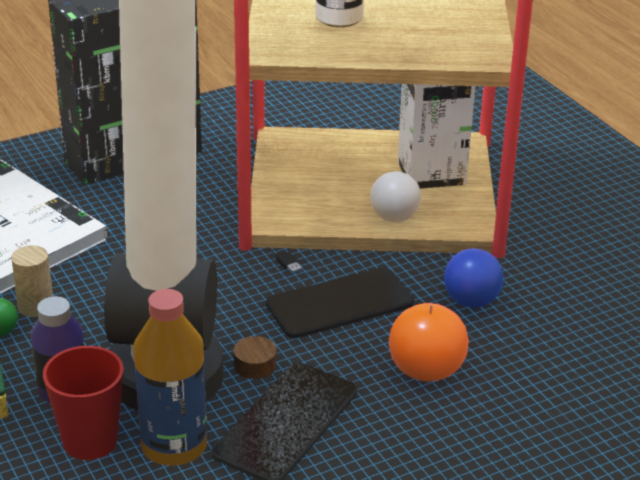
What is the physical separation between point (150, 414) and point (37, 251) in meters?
0.279

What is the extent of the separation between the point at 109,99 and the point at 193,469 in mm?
529

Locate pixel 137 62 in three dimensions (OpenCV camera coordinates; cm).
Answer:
(-15.8, -15.3, 123.5)

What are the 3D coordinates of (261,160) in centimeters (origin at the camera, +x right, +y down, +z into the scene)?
(-7.1, -9.6, 173.2)

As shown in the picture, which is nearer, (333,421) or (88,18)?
(333,421)

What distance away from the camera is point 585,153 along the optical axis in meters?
1.790

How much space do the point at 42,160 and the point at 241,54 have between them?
1.317ft

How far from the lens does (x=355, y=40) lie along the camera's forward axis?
1.531 m

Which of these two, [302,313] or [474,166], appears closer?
[302,313]

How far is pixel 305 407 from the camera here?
1378mm

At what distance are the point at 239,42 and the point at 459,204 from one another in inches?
13.95

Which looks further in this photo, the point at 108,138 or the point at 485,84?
the point at 108,138

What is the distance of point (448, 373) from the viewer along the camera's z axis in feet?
4.591

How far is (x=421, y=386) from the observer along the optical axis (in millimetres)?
1418

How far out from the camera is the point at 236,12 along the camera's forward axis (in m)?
1.440

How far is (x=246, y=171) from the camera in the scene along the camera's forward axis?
5.073 ft

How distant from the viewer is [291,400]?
1386 mm
